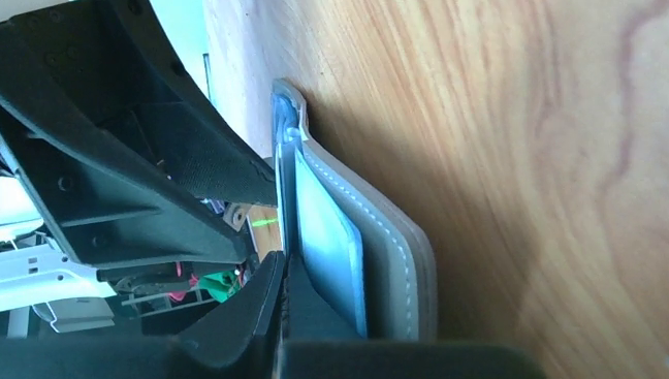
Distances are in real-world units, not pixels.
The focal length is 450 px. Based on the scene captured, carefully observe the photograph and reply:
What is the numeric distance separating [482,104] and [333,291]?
0.204ft

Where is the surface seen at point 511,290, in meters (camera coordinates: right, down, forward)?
(0.028, 0.016, 0.072)

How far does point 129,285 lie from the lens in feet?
1.414

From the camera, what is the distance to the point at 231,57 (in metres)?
0.358

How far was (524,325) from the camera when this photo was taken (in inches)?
2.78

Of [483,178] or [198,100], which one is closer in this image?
[483,178]

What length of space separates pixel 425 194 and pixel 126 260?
144 mm

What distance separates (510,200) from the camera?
0.226 ft

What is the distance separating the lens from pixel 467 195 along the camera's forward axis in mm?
79

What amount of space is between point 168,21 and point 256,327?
60.6 centimetres

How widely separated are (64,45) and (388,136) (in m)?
0.147

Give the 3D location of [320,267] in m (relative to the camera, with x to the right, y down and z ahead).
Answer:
(-0.004, 0.022, 0.123)

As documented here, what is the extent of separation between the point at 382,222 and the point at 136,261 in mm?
130

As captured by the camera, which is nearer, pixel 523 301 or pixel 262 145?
pixel 523 301

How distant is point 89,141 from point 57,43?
0.156 ft

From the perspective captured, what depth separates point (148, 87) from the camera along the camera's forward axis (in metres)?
0.194

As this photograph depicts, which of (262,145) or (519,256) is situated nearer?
(519,256)

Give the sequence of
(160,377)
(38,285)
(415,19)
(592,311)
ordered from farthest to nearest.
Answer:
(38,285) > (415,19) > (592,311) > (160,377)

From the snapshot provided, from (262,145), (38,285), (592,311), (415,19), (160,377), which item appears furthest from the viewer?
(38,285)

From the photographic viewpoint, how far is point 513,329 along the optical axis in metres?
0.073

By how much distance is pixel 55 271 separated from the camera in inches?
16.11

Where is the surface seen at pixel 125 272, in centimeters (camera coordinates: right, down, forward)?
(-20.4, 8.0, 41.5)

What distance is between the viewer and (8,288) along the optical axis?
0.396 meters
